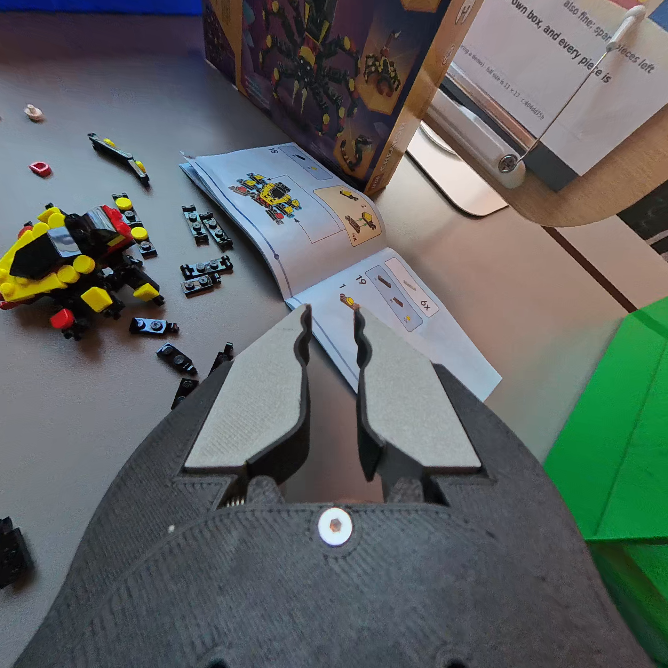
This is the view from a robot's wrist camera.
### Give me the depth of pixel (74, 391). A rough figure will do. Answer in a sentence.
It's about 13cm away.

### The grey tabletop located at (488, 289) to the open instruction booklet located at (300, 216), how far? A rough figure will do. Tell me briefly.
Close to 17cm.

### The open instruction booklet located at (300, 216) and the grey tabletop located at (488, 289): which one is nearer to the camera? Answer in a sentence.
The open instruction booklet is closer.

